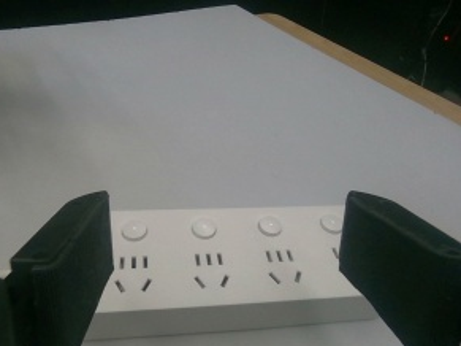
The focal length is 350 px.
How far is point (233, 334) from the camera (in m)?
0.198
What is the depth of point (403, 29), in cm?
178.5
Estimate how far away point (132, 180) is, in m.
0.281
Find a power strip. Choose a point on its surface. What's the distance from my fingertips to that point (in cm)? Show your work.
Where the fingertips would meet: at (216, 210), depth ~ 11.2 cm
Power strip: at (224, 269), depth ~ 19.2 cm
Ahead = object depth - fingertip depth = 19.2 - 11.2 = 8.0 cm
Right of the fingertips ~ 1.0 cm
Down from the fingertips ~ 3.7 cm
Distance = sqrt(ahead**2 + right**2 + down**2) = sqrt(8.0**2 + 1.0**2 + 3.7**2) = 8.9 cm
